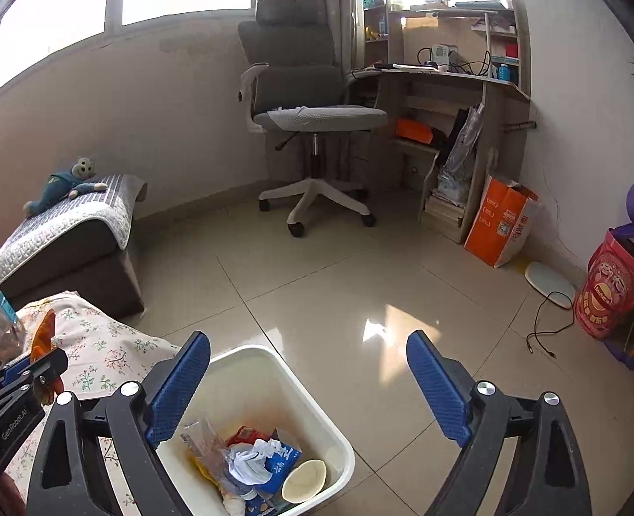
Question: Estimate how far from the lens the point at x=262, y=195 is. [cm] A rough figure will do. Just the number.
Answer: 128

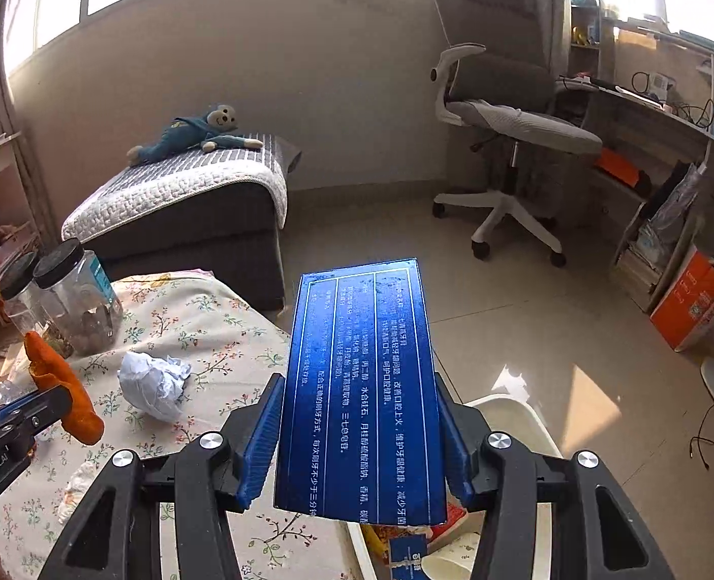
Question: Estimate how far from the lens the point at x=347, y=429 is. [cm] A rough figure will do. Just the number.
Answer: 9

